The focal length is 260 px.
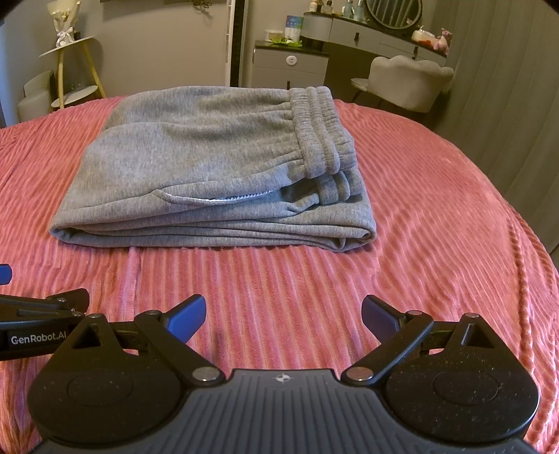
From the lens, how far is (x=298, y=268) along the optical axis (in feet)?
0.753

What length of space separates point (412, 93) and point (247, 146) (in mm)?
1217

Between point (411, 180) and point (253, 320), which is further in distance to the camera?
point (411, 180)

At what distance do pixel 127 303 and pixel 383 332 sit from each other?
19.3 cm

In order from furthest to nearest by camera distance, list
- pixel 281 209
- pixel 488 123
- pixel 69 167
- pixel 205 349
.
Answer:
pixel 488 123 > pixel 69 167 > pixel 281 209 > pixel 205 349

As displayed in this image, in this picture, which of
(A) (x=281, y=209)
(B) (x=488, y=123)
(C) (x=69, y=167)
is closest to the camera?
(A) (x=281, y=209)

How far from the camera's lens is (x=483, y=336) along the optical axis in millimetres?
67

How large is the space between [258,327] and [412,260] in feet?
0.590

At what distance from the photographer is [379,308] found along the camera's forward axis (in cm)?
10.7

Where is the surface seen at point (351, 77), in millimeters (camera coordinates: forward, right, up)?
(1235, 374, 907)

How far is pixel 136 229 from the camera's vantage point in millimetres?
213

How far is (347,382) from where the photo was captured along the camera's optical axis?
0.183 ft

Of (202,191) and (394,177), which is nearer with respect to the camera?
(202,191)

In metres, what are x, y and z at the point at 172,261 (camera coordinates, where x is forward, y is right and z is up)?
(0.220, -0.101, -0.021)

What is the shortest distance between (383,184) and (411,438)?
0.354 m

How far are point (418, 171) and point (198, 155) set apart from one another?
1.125 feet

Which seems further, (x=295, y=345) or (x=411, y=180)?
(x=411, y=180)

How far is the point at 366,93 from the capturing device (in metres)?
1.265

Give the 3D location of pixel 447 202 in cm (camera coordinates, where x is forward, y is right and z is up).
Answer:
(34.3, 24.9, 5.6)

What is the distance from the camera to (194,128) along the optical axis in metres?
0.262

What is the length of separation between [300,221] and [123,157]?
196 mm

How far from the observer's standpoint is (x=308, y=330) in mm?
194

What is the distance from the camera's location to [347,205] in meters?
0.250
